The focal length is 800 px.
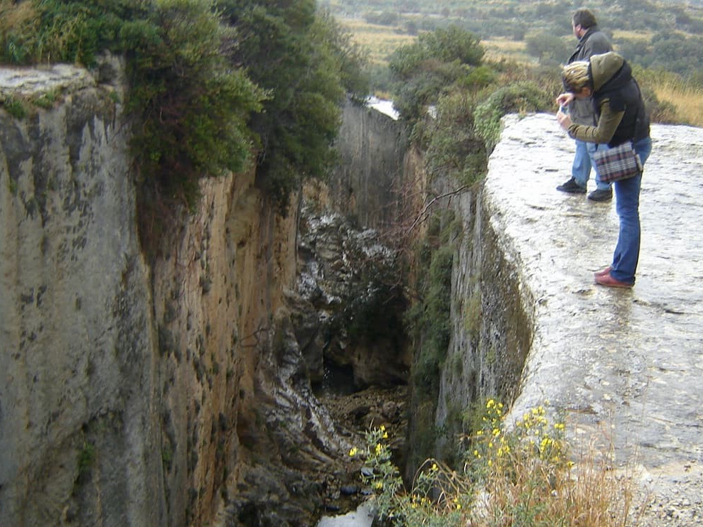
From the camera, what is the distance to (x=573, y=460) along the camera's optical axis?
3545mm

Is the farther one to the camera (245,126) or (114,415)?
(245,126)

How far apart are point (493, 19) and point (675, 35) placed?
15.5 metres

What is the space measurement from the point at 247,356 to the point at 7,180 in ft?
22.8

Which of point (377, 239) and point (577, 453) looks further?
point (377, 239)

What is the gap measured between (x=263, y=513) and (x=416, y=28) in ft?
155

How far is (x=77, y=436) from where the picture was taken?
785 centimetres

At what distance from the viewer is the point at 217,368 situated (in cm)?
1133

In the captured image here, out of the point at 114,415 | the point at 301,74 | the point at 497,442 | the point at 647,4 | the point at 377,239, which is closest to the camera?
the point at 497,442

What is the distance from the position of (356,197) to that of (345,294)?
4.35 metres

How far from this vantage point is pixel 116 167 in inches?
321

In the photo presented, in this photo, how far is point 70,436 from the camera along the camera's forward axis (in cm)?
774

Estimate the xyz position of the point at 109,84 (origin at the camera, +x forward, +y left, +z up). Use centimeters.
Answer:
(815, 244, 180)

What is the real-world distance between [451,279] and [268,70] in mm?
4293

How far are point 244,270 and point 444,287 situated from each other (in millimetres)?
3209

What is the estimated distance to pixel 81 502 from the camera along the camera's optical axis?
7944 millimetres

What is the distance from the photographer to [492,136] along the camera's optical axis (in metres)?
10.6

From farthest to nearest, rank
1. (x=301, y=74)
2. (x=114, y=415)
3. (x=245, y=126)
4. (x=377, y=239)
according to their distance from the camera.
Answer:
(x=377, y=239) → (x=301, y=74) → (x=245, y=126) → (x=114, y=415)

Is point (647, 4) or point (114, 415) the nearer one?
point (114, 415)

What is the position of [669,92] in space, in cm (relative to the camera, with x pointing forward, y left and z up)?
(1343, -537, 288)

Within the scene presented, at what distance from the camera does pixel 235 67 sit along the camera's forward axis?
12.0 m

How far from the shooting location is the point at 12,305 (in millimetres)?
6866

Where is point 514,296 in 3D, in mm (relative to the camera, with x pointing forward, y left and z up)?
(5984, -1218, -247)
